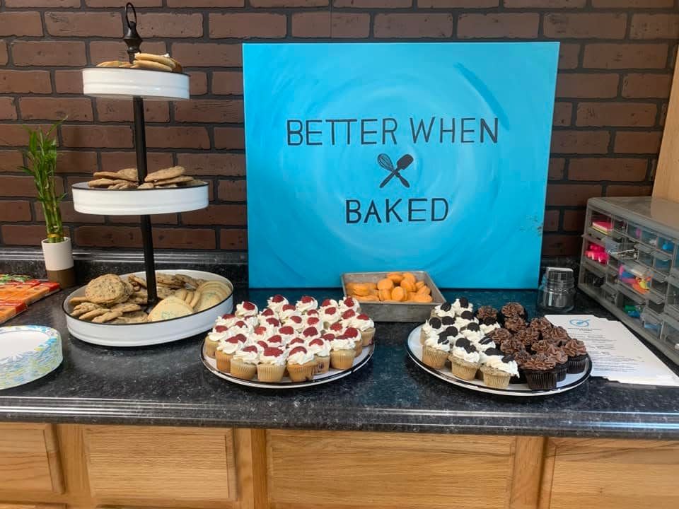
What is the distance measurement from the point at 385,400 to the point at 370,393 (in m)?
0.04

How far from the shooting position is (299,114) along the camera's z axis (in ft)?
5.21

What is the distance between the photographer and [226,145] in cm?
163

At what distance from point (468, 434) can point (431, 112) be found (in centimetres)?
100

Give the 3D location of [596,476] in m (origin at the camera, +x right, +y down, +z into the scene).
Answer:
(0.52, 0.45, 1.01)

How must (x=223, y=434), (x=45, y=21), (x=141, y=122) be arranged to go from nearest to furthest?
(x=223, y=434) → (x=141, y=122) → (x=45, y=21)

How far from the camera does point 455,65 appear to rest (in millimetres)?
1542

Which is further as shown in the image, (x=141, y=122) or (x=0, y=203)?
(x=0, y=203)

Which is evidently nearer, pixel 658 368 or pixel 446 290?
pixel 658 368

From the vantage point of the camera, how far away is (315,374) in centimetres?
107

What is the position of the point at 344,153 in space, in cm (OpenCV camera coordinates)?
(2, -33, 161)

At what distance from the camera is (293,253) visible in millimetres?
1667

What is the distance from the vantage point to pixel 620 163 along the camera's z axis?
1.62 m

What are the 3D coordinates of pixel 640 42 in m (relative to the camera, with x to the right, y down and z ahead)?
(0.92, -0.65, 1.53)

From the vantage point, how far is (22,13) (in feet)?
5.06

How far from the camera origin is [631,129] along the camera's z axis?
5.24 feet

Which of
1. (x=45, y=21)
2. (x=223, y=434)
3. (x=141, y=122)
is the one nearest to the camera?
(x=223, y=434)

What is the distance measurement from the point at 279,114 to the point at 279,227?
361 mm

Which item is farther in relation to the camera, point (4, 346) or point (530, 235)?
point (530, 235)

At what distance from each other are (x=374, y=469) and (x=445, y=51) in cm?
121

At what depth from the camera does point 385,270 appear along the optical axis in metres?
1.67

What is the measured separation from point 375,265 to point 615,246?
715 millimetres

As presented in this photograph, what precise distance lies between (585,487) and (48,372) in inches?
45.9
